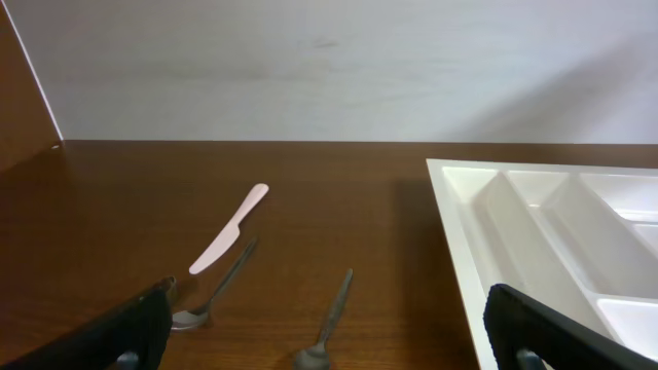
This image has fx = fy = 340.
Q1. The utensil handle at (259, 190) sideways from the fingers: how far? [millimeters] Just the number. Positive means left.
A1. 97

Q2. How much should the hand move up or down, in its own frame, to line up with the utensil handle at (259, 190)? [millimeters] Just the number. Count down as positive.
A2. 135

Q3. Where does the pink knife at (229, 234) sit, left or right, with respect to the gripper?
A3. left

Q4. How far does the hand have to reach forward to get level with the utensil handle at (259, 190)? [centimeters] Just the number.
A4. 33.8

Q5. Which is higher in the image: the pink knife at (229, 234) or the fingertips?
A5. the pink knife at (229, 234)

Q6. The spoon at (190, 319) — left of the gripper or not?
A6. yes

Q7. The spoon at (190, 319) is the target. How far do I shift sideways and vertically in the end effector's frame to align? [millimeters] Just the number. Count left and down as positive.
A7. (117, 152)

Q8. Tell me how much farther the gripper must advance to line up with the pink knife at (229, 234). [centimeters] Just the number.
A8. 24.6

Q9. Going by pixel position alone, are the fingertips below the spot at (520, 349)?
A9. no

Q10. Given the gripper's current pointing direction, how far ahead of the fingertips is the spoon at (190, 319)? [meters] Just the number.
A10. 0.131

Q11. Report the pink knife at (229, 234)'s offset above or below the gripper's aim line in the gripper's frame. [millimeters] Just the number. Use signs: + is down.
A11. 146

